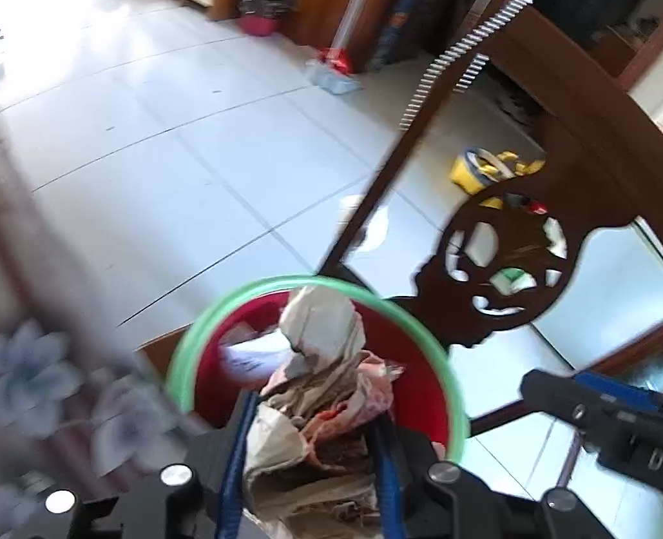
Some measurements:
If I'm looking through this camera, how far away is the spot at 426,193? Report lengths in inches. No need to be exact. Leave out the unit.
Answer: 66
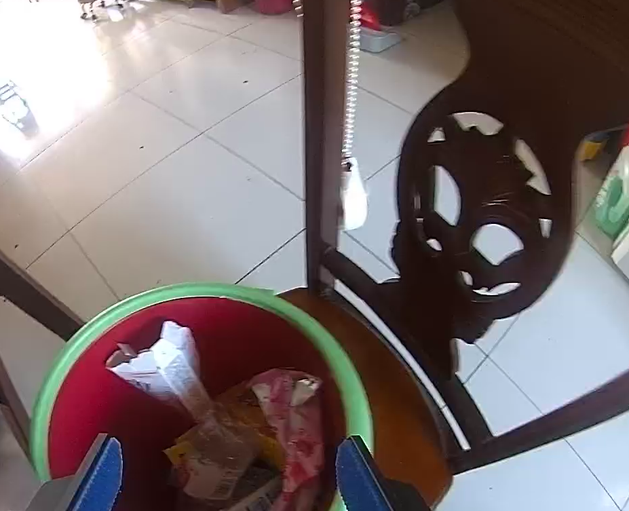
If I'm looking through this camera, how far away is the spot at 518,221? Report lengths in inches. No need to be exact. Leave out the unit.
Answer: 11
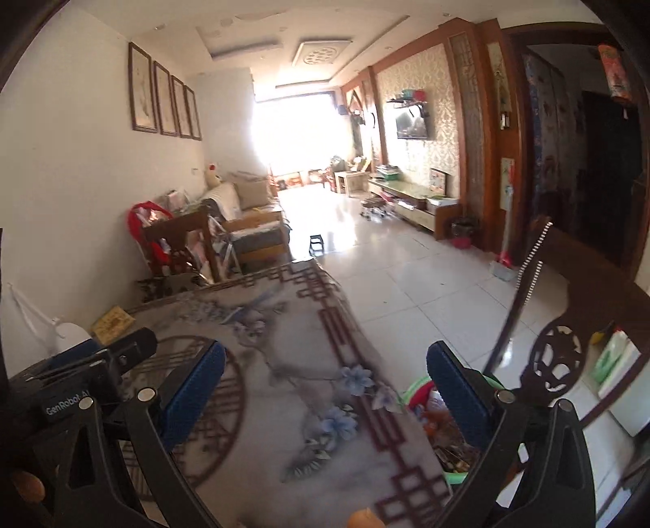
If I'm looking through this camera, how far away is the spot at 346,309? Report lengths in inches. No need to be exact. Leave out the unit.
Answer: 23
